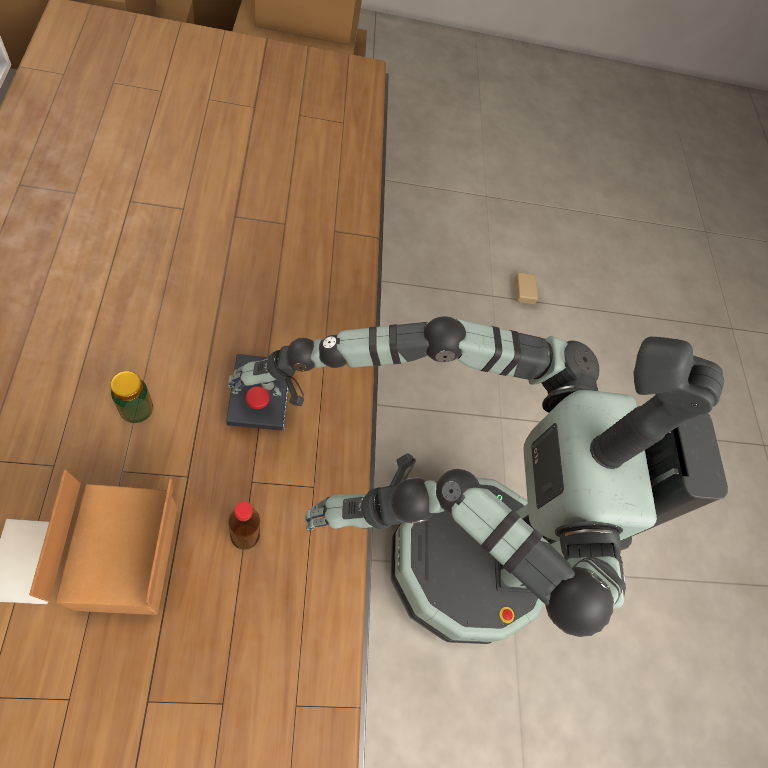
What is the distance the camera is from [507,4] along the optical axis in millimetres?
3485

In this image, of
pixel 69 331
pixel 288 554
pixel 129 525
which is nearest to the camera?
pixel 129 525

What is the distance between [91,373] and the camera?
4.685 ft

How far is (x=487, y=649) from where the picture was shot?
2.078 m

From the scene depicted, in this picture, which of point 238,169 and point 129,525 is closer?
point 129,525

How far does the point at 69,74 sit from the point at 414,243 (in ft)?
4.882

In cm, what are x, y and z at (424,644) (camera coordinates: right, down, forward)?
(13.5, 87.0, 204.8)

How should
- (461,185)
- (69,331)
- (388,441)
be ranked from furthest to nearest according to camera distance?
(461,185)
(388,441)
(69,331)

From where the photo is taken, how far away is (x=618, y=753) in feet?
6.591

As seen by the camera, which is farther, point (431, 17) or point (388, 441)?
point (431, 17)

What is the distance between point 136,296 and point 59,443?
0.411 meters

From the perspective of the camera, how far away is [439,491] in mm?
908

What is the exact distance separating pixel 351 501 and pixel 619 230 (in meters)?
2.624

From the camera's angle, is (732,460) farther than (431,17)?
No

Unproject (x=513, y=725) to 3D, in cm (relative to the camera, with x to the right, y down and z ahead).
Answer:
(42.0, 110.7, 198.8)

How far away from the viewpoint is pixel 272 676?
3.996 ft

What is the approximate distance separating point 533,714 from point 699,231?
2.517 m

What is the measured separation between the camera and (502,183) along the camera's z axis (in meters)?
3.100

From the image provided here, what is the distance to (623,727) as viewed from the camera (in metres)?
2.048

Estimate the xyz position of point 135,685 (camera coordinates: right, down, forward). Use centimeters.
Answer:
(-47.3, 57.4, 116.8)

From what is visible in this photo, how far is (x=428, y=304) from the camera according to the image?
2677 mm

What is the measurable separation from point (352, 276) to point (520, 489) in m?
1.151

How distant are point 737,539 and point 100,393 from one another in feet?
7.810
